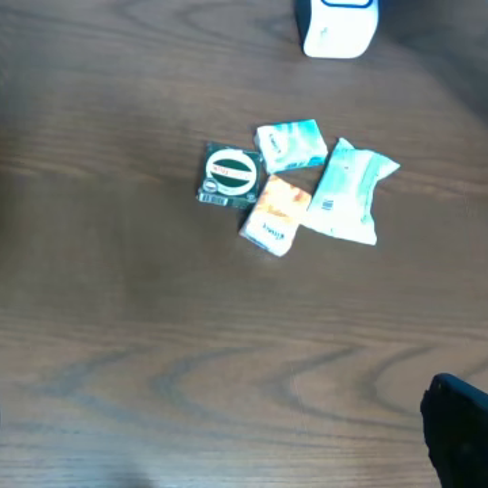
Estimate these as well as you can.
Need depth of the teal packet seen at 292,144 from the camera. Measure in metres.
~0.495 m
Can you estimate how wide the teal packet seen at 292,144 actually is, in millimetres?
~73 mm
